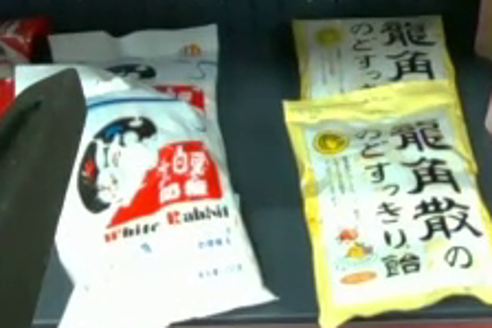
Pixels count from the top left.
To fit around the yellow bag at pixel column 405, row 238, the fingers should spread 10.4 cm.
